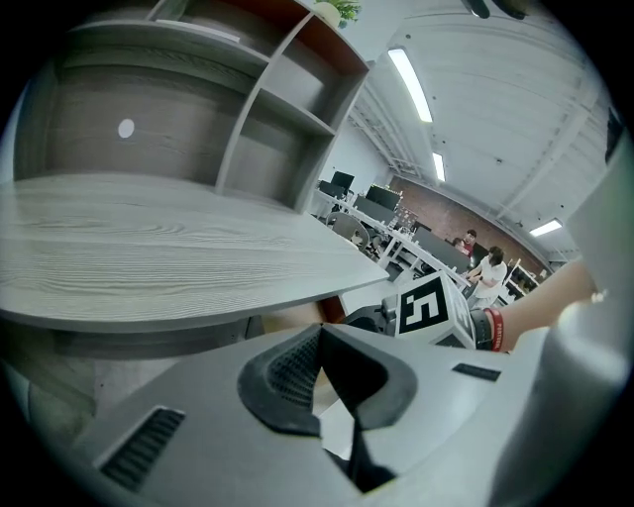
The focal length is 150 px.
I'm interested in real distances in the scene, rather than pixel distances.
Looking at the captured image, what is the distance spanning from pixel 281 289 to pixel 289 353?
77mm

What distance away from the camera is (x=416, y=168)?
11.602 feet

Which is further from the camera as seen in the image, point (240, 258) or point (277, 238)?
point (277, 238)

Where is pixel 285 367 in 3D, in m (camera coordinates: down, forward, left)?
(0.062, 0.067, 0.017)

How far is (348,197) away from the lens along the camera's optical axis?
2851 millimetres

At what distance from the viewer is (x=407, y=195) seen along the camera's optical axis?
4.270 metres

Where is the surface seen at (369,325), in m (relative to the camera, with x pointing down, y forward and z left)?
(0.105, 0.195, -0.076)

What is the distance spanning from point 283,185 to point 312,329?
20.25 inches

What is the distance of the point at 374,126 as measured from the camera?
2766 mm

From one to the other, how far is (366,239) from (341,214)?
1.330ft

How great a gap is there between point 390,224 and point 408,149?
254.8 cm

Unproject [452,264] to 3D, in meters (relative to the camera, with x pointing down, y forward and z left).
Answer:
(0.162, 1.498, -1.703)

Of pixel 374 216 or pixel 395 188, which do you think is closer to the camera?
pixel 374 216

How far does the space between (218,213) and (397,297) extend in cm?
29.5

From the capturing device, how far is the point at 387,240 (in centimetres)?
295.1

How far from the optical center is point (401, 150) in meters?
3.068

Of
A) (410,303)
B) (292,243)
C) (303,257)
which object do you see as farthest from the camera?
(292,243)

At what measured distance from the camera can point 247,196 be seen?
392 millimetres

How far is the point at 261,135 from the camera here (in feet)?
1.202

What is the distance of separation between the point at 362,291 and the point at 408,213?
4.832 ft

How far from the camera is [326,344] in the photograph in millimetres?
94

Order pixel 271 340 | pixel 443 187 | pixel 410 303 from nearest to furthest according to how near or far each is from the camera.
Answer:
pixel 271 340 → pixel 410 303 → pixel 443 187

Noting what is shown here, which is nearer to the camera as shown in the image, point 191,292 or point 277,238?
point 191,292
